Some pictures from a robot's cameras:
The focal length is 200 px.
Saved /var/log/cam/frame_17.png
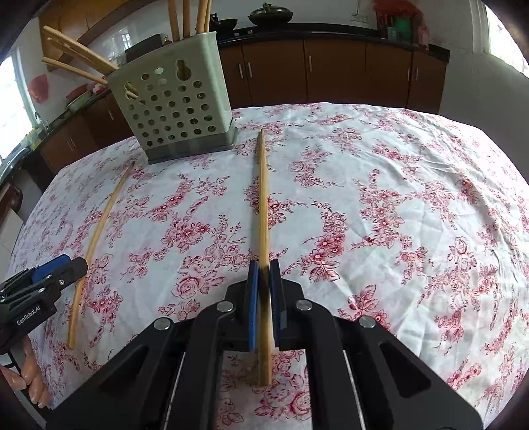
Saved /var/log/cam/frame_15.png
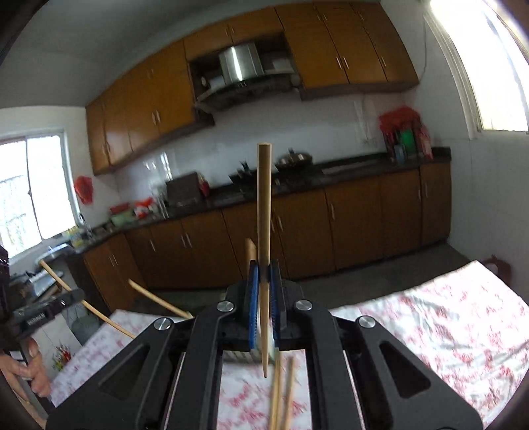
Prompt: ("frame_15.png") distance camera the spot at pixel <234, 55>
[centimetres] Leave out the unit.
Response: 137.3

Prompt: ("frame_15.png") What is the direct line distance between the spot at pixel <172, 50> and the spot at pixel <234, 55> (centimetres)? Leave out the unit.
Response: 66.6

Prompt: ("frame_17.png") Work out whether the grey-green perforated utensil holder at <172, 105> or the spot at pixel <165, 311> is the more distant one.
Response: grey-green perforated utensil holder at <172, 105>

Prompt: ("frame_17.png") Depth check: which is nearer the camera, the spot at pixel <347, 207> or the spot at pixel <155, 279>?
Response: spot at pixel <155, 279>

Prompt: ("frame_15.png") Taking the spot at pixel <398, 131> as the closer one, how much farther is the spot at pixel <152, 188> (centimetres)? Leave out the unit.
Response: 58.4

